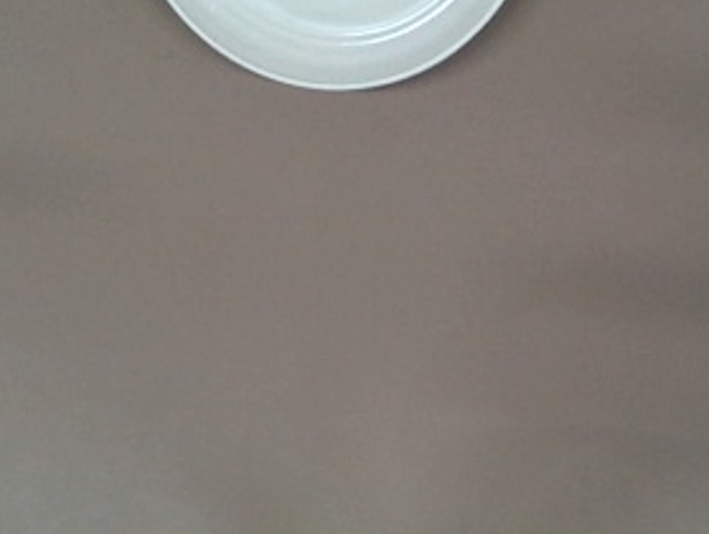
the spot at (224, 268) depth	58.2 cm
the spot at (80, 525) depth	68.2 cm
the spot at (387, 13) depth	49.9 cm
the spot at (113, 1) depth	52.0 cm
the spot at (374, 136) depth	53.5 cm
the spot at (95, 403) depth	63.6 cm
